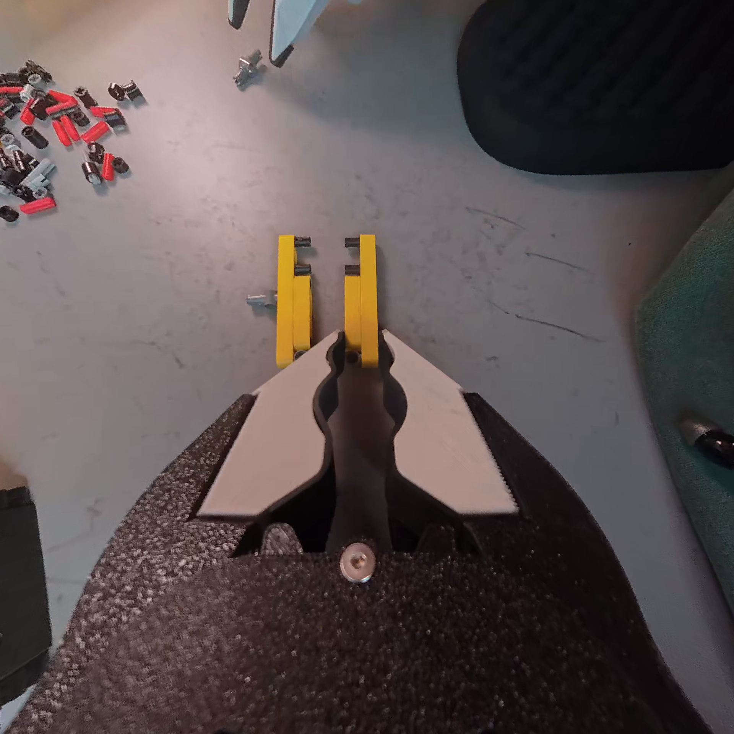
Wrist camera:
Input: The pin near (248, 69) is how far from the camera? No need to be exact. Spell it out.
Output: nineteen centimetres
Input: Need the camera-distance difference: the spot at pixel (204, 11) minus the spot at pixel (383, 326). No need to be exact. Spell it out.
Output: five centimetres
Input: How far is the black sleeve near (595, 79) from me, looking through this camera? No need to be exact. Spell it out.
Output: seventeen centimetres
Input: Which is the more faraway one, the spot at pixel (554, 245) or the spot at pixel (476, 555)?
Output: the spot at pixel (554, 245)
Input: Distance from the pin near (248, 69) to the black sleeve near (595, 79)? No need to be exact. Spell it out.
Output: twenty centimetres
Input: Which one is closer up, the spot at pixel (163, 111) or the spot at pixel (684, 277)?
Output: the spot at pixel (684, 277)
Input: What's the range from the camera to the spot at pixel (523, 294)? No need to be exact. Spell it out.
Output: sixteen centimetres
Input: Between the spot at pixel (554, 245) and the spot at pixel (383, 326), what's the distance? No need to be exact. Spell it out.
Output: ten centimetres
